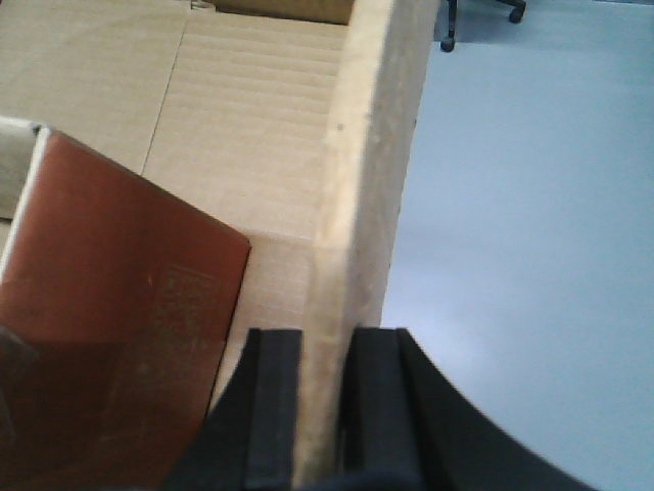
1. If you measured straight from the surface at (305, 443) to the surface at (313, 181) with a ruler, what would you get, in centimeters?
21.5 centimeters
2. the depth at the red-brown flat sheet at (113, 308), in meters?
0.188 meters
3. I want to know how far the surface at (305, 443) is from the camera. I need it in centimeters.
8.5 centimeters
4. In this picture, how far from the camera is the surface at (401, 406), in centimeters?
8.8 centimeters
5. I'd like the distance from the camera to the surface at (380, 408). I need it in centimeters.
8.7 centimeters
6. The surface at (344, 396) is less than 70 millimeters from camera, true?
no
